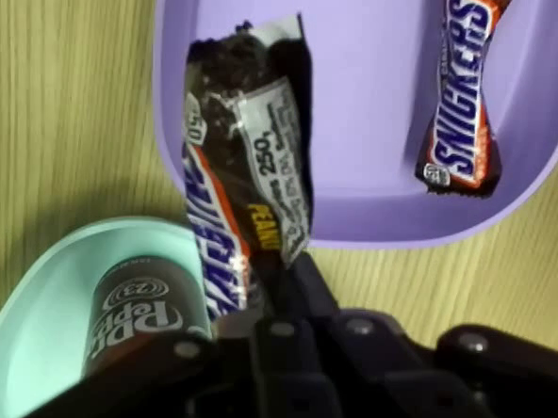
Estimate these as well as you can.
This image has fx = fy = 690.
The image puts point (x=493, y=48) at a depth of 0.338 metres.
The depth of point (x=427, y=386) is 0.105 metres.
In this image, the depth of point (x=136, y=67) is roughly 0.310 metres.
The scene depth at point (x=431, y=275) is 0.380 metres.
